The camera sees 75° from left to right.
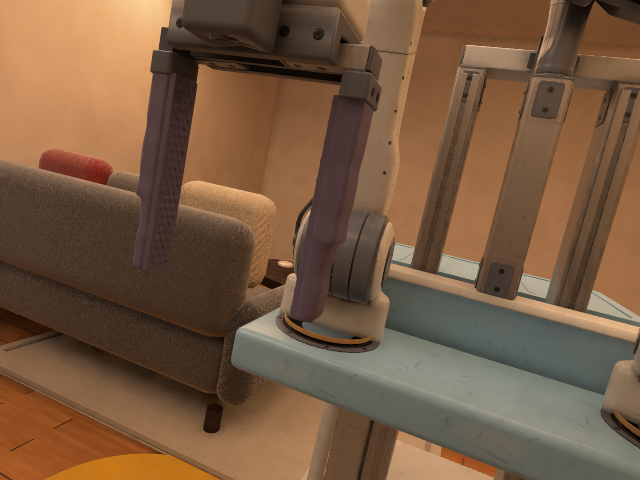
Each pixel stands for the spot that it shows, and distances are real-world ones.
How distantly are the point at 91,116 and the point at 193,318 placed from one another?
6.783 ft

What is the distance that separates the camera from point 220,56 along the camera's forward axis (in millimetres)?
200

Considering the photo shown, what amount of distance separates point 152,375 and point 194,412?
16.55 inches

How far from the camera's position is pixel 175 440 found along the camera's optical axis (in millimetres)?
1853

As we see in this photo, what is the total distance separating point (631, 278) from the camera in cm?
431.3

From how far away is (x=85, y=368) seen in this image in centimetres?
227.7

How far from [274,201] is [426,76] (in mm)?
2447

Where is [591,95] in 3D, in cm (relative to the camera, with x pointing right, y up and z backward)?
(282.6, 150.4, -433.4)

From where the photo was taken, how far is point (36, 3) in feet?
8.233

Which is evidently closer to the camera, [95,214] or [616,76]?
[616,76]

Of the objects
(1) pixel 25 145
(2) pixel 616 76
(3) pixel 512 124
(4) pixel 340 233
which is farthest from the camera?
(3) pixel 512 124

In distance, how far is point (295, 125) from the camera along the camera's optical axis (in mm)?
5467

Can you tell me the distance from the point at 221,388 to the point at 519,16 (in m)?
4.283

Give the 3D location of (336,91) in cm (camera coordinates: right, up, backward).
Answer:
(20.8, 187.3, -525.2)

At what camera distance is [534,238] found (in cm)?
459.5

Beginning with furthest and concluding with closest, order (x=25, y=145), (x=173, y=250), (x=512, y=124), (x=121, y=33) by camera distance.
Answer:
(x=512, y=124), (x=121, y=33), (x=25, y=145), (x=173, y=250)

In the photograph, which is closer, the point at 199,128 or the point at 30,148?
the point at 30,148

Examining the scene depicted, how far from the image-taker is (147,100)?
3479mm

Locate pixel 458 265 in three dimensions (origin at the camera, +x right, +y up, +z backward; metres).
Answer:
(0.299, -0.055, -0.900)

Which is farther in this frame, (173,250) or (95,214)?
(95,214)

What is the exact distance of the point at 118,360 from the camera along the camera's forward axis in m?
2.430

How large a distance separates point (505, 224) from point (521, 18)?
14.683 ft

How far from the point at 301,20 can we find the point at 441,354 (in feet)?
1.463
